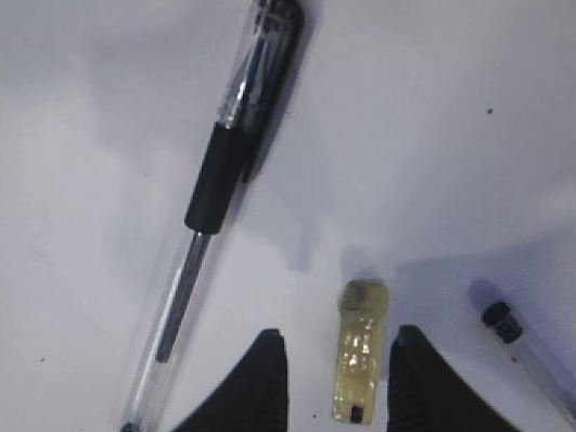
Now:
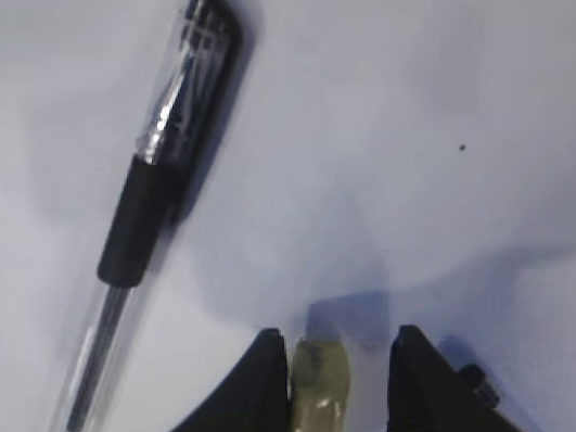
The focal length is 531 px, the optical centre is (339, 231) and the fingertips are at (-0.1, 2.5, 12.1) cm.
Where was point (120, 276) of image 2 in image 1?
[204, 225]
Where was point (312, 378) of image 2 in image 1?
[357, 305]
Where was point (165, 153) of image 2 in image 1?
[241, 120]
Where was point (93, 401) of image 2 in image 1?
[178, 333]
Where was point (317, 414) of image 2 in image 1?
[361, 330]
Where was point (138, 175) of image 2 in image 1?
[219, 139]
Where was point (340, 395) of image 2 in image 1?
[381, 316]
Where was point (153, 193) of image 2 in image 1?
[230, 155]
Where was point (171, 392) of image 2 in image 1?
[244, 327]
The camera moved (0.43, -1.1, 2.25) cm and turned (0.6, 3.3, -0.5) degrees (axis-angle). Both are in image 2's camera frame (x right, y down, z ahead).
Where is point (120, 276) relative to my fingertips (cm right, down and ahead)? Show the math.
In image 1: (204, 225)
Lens distortion: small
Without the rotation = (204, 225) rotated by (-0.6, -3.3, 0.5) degrees = (171, 229)
Parallax in x = 171 − 120 = 51 px
Pixels from centre = 171 − 339 = -168 px
Depth = (focal length × move right − pixels from centre × move ahead) / parallax = (531 × 0.43 − (-168) × 2.25) / 51 = (228.33 − (-378)) / 51 = 606.33 / 51 = 11.9 cm
Right of the camera = (x − centre x) × depth / focal length = (120 − 339) × 11.9 / 531 = -4.9 cm
Down from the camera = (y − centre y) × depth / focal length = (276 − 231) × 11.9 / 531 = 1.0 cm
Offset = (right, down, depth) − fingertips = (-4.9, 1.0, 11.9) − (-0.1, 2.5, 12.1) = (-4.8, -1.5, -0.2) cm
Between the fingers? maybe
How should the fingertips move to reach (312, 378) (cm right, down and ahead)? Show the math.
In image 1: (357, 305)
Lens distortion: small
Without the rotation = (357, 305) rotated by (-0.6, -3.3, 0.5) degrees = (326, 311)
Parallax in y = 311 − 378 = -67 px
Pixels from centre = 311 − 231 = 80 px
Depth = (focal length × move down − pixels from centre × move ahead) / parallax = (531 × (-1.1) − 80 × 2.25) / (-67) = (-584.1 − 180) / (-67) = -764.1 / (-67) = 11.4 cm
Right of the camera = (x − centre x) × depth / focal length = (312 − 339) × 11.4 / 531 = -0.6 cm
Down from the camera = (y − centre y) × depth / focal length = (378 − 231) × 11.4 / 531 = 3.2 cm
Offset = (right, down, depth) − fingertips = (-0.6, 3.2, 11.4) − (-0.1, 2.5, 12.1) = (-0.5, 0.7, -0.7) cm
Between the fingers? yes
